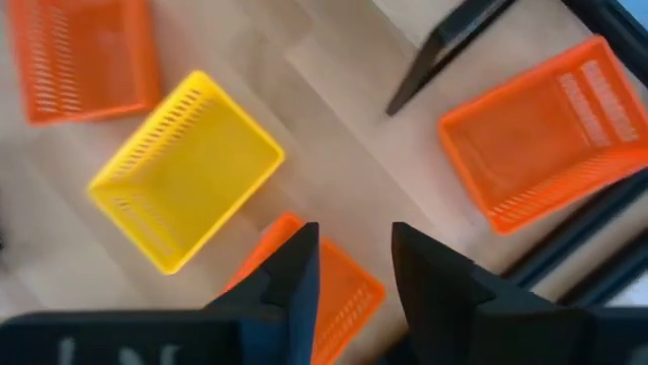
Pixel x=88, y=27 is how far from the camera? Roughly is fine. 353 mm
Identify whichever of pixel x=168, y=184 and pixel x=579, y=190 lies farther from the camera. pixel x=168, y=184
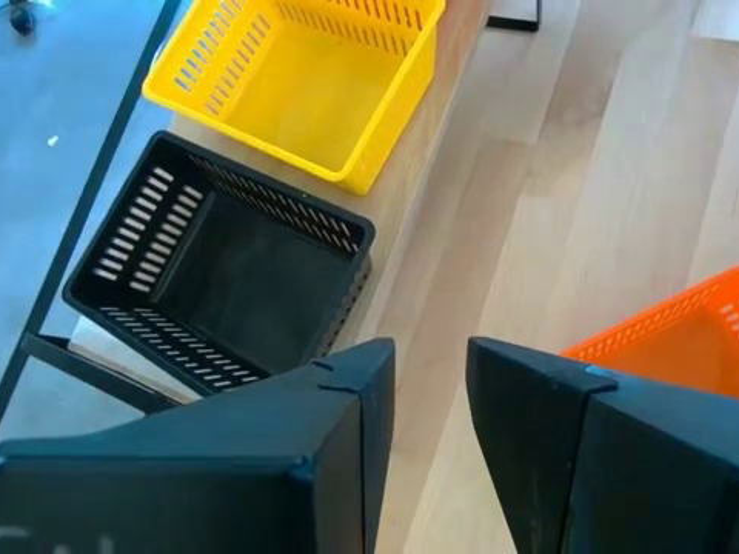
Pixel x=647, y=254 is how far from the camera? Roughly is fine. 385 mm
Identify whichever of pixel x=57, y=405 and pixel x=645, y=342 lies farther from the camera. pixel x=57, y=405
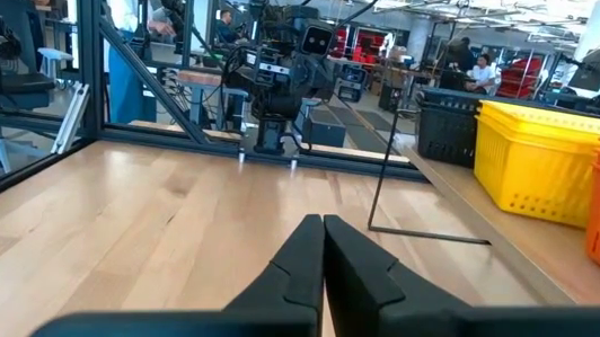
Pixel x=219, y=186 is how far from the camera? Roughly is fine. 608 mm
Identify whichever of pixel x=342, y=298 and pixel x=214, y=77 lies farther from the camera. pixel x=214, y=77
